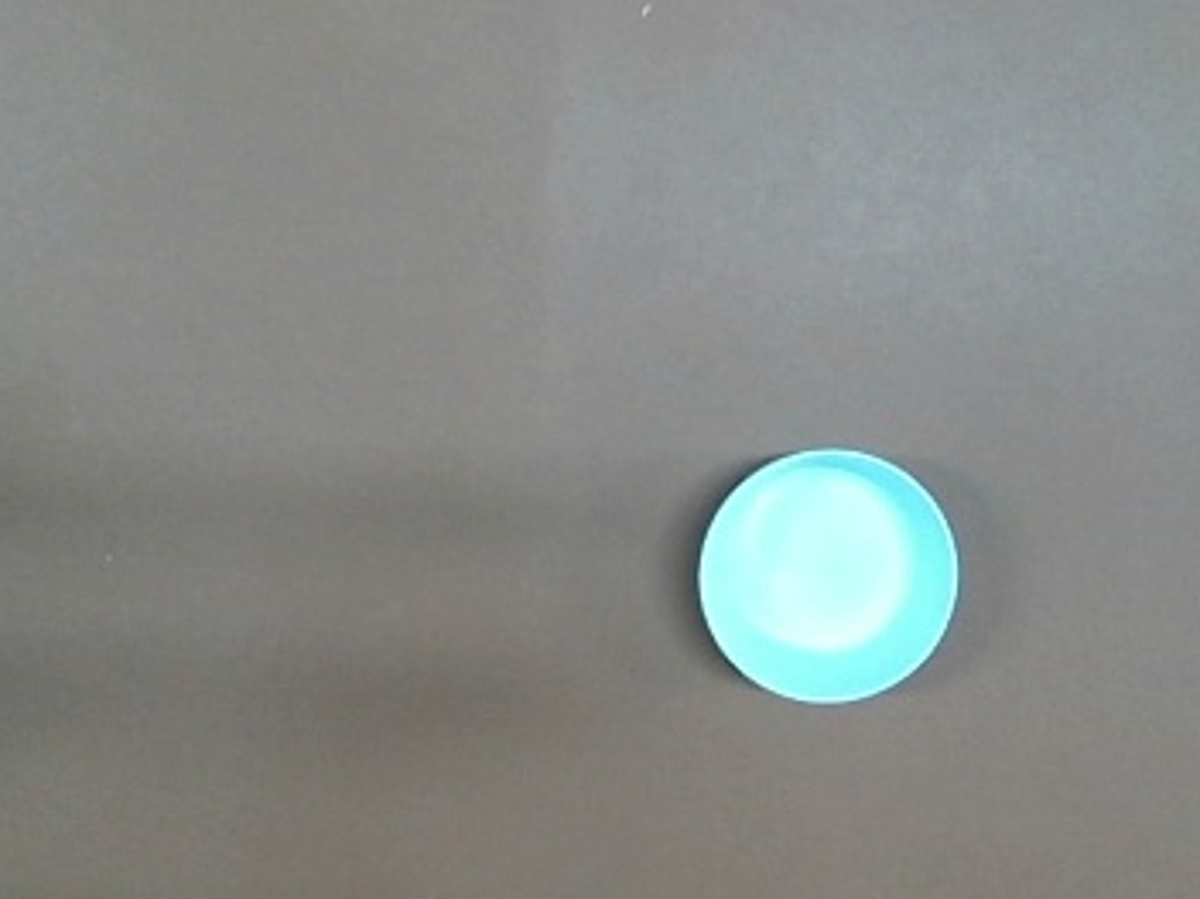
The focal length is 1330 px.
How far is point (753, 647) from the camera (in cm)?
64.6
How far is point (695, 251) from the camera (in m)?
0.637
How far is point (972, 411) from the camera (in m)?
0.646
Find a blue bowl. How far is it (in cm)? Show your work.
Position in the image: (832, 579)
Opposite edges: (695, 575), (958, 575)
Span in pixels = 958 - 695 = 263 px
Physical span ≈ 12.5 cm
Depth = focal length × physical span / span in pixels = 1330 × 12.5 / 263 = 63.2 cm
